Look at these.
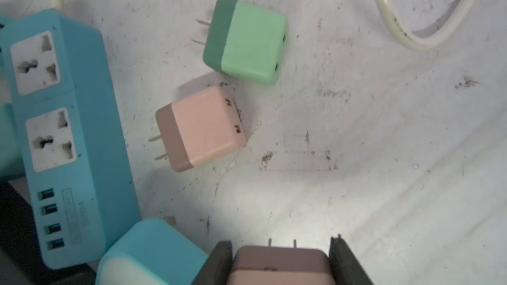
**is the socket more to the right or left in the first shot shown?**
left

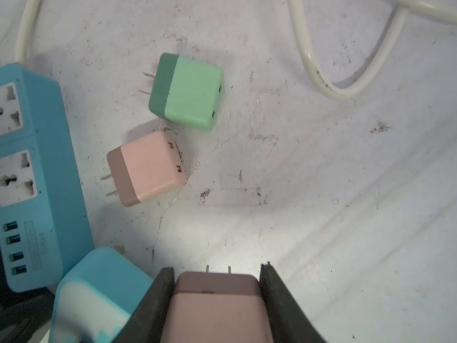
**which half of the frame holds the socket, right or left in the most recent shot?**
left

